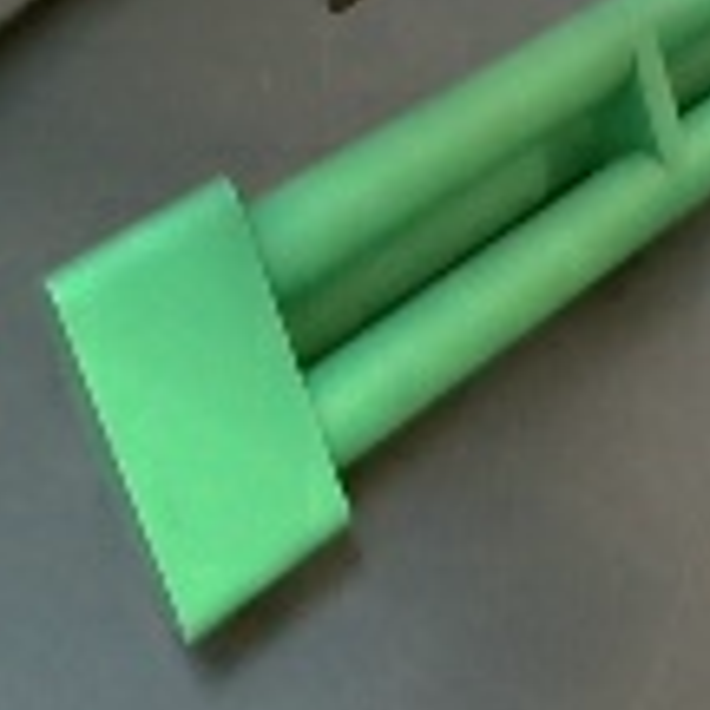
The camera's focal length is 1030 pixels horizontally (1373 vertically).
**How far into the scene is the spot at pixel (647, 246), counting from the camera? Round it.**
About 18 centimeters

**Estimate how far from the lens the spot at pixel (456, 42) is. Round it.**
About 21 centimeters

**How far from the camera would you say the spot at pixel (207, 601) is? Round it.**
About 14 centimeters

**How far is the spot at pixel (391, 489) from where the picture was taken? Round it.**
About 16 centimeters

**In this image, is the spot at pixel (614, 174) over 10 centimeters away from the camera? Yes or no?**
Yes

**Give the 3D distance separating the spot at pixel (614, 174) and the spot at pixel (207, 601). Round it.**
About 8 centimeters

